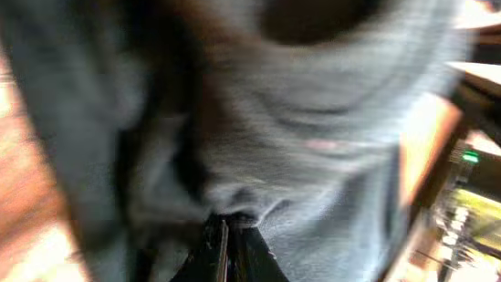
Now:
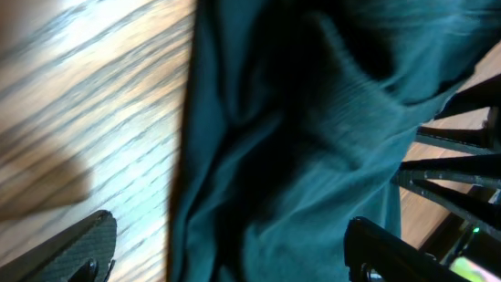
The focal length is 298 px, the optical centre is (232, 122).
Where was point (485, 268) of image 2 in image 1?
[486, 195]
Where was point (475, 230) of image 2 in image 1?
[471, 159]
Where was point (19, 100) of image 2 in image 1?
out of view
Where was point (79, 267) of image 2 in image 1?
on the gripper
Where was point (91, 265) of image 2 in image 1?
on the gripper
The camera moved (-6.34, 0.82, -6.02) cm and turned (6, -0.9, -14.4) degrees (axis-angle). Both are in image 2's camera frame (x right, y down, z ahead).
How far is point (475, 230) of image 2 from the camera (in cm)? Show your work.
Same point in image 1: (471, 159)
Lens distortion: small
With the camera's turn undone = (471, 159) rotated by (-6, 0.9, 14.4) degrees = (465, 254)
Parallax in y = 254 - 230 = 24 px
Pixels from centre = 254 - 122 = 132 px
Depth = (focal length * move down - pixels from centre * move ahead) / parallax = (298 * 0.82 - 132 * (-6.02)) / 24 = (244.36 - (-794.64)) / 24 = 1039 / 24 = 43.3 cm
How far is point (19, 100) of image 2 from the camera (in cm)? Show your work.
Same point in image 1: out of view, so can't triangulate
Depth: about 7.9 cm
